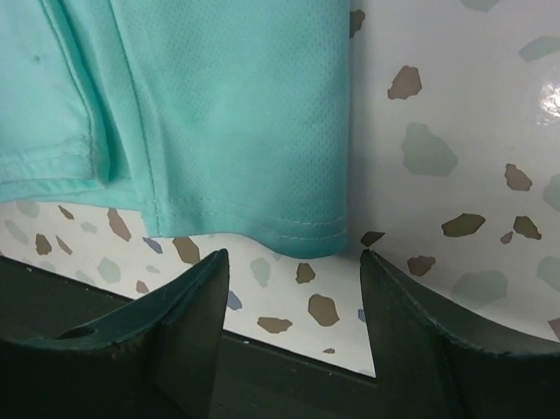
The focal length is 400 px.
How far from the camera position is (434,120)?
0.116 m

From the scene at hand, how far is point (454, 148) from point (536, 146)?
0.022 metres

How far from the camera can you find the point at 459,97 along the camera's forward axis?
0.363 ft

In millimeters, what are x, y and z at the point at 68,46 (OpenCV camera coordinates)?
(-78, -60, 149)

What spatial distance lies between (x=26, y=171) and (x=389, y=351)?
0.182 m

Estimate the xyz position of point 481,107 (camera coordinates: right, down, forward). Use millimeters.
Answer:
(57, -29, 110)

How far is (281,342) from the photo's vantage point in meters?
0.199

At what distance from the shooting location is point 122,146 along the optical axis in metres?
0.166

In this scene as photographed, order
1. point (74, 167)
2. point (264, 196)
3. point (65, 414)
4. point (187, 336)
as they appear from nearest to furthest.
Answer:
point (65, 414) < point (187, 336) < point (264, 196) < point (74, 167)

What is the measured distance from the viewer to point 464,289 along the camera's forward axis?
141 millimetres

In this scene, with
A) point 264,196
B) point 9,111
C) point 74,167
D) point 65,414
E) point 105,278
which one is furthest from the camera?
point 105,278

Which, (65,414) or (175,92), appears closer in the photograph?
(65,414)

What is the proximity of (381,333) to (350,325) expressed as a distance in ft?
0.218

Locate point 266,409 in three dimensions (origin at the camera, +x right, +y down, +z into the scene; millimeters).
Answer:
(-8, 117, 229)

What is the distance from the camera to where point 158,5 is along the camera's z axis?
0.421ft

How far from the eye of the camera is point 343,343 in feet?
0.595

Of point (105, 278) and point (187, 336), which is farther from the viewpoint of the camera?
point (105, 278)

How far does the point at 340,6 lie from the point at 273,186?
5.9 cm

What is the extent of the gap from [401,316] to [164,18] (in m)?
0.116

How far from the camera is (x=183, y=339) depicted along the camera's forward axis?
89 millimetres

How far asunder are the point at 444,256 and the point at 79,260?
0.201 metres

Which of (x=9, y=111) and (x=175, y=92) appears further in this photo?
(x=9, y=111)

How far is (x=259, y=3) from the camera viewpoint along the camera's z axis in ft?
0.368
